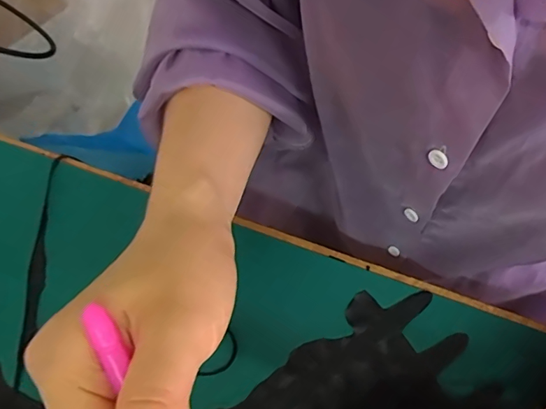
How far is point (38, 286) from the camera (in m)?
0.34
